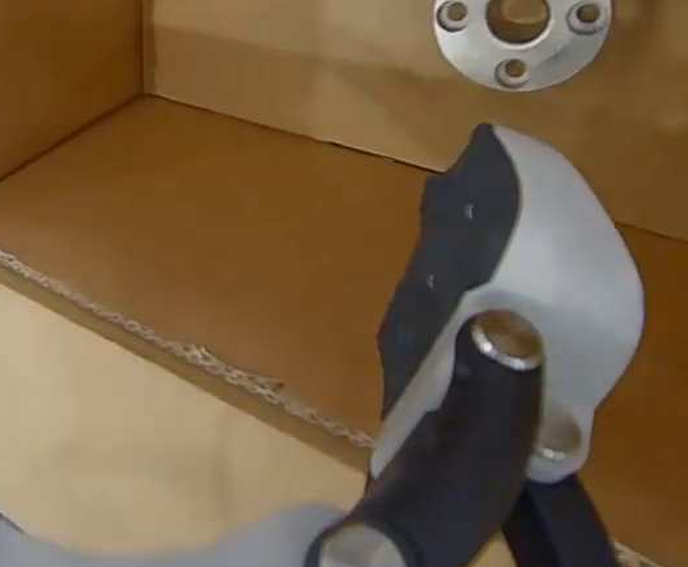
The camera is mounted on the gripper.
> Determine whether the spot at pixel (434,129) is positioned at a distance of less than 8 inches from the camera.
No
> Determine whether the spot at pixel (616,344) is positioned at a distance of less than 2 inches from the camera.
No
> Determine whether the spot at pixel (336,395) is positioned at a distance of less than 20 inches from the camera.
Yes
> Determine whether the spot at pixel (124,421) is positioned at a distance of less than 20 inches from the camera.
Yes
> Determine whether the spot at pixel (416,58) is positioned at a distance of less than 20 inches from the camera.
Yes
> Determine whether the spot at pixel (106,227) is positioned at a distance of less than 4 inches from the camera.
No
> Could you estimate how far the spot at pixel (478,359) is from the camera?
Around 3.2 inches
